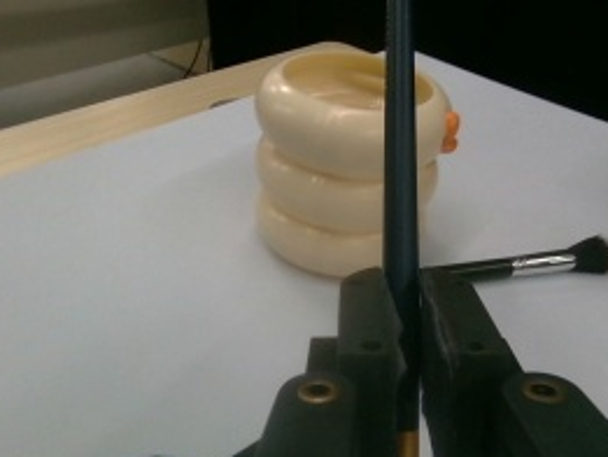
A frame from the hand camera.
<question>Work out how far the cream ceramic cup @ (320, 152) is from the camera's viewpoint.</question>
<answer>9.3 inches</answer>
